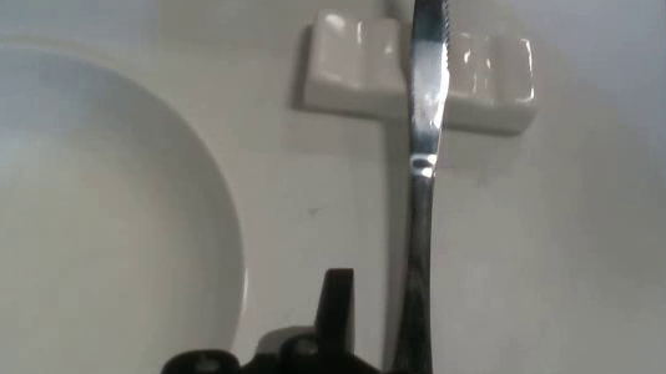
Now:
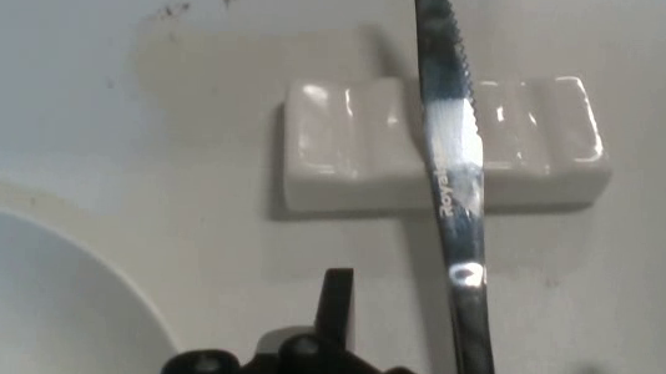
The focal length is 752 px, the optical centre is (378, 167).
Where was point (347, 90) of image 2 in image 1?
[359, 23]
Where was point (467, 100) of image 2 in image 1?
[444, 44]
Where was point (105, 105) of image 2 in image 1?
[180, 6]
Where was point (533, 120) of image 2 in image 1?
[489, 65]
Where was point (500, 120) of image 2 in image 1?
[465, 61]
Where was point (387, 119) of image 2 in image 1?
[385, 49]
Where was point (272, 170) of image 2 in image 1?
[296, 73]
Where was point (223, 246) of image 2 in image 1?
[255, 121]
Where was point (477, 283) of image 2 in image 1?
[429, 175]
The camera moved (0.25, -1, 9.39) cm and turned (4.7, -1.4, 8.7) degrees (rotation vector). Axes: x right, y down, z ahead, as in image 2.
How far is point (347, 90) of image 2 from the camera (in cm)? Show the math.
Match in image 1: (359, 23)
Lens distortion: small
With the camera's turn undone = (359, 23) rotated by (-4.7, 1.4, -8.7) degrees = (361, 89)
Parallax in x = 361 - 347 = 14 px
Pixels from centre = 361 - 378 = -17 px
Depth = (focal length * move right - pixels from centre * move ahead) / parallax = (752 * 0.25 - (-17) * 9.39) / 14 = (188 - (-159.63)) / 14 = 347.63 / 14 = 24.8 cm
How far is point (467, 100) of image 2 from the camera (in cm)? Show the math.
Match in image 1: (444, 44)
Lens distortion: small
With the camera's turn undone = (444, 44) rotated by (-4.7, 1.4, -8.7) degrees = (447, 96)
Parallax in x = 447 - 467 = -20 px
Pixels from centre = 447 - 378 = 69 px
Depth = (focal length * move right - pixels from centre * move ahead) / parallax = (752 * 0.25 - 69 * 9.39) / (-20) = (188 - 647.91) / (-20) = -459.91 / (-20) = 23.0 cm
